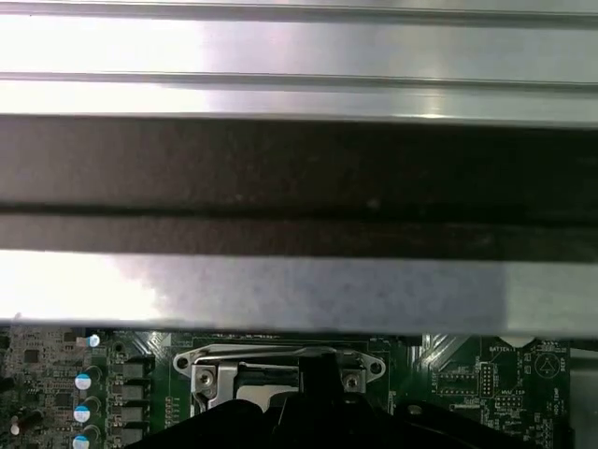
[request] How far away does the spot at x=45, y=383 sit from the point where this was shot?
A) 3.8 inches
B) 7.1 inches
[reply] B
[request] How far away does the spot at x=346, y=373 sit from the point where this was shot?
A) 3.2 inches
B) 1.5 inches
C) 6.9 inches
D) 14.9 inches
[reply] C
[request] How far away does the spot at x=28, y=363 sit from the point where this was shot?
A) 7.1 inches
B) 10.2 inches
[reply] A
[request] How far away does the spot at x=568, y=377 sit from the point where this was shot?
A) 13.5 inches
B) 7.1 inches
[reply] B
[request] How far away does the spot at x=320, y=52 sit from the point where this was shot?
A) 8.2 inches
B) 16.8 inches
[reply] A
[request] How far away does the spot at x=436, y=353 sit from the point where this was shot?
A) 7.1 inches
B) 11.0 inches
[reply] A
